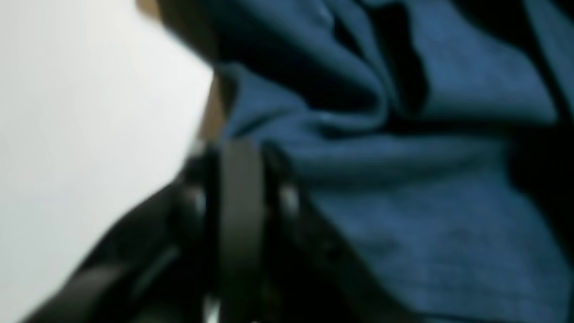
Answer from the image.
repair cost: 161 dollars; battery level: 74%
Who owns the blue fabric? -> I can't tell from the photo who owns it.
How far back from the lens is the spot near (460, 96)? -> 16.4 cm.
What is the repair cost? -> The repair cost is 161 dollars.
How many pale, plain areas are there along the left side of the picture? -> There is one pale, plain area on the left side.
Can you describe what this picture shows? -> It is a blurry close-up of crumpled dark blue fabric beside a plain white area, with a dark gripper at the bottom and a bit of brown showing near the top.
I need the actual distance from the spot near (460, 96) to the spot at pixel (318, 153), not the on-screen one. -> 4.8 cm.
